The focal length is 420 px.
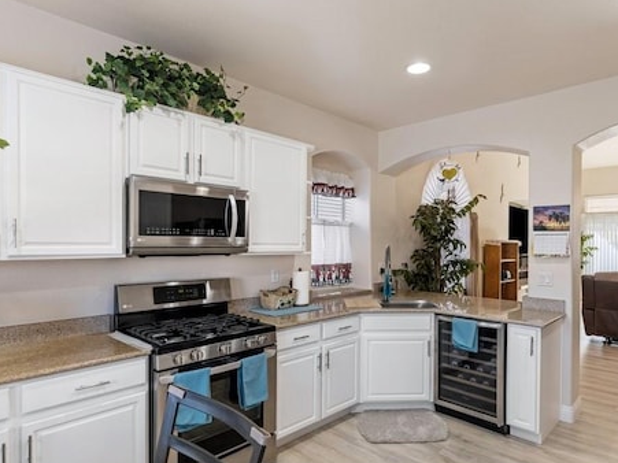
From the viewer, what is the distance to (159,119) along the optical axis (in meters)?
2.61

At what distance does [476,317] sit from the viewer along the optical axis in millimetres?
3183

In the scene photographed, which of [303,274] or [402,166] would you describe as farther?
[402,166]

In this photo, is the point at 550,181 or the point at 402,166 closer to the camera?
the point at 550,181

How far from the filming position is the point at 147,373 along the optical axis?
2.27 m

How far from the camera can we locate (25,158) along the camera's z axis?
2.16 metres

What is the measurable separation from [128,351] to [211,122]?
151 cm

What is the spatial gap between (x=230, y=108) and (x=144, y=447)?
2.13 meters

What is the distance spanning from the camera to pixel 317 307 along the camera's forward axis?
11.7 feet

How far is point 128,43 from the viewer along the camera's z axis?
2854 mm

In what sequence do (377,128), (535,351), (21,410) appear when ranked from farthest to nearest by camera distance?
1. (377,128)
2. (535,351)
3. (21,410)

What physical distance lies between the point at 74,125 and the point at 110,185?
0.34 meters

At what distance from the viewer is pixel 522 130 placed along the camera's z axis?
3.61 m

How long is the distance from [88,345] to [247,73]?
2.18 m

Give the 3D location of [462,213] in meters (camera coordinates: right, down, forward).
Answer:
(1.84, -0.22, 4.84)

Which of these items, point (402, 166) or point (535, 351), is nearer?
point (535, 351)

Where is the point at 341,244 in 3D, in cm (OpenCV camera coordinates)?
(38, 15, 460)

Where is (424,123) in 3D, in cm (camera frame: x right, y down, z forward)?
(123, -114, 437)

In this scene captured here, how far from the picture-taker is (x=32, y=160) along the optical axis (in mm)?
2181

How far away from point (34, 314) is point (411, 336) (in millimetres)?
2667

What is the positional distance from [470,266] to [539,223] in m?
1.37

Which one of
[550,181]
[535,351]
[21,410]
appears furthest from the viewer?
[550,181]

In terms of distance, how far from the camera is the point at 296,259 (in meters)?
3.92
